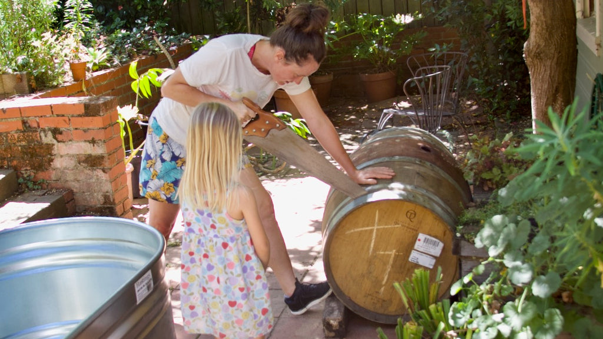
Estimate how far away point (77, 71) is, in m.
6.371
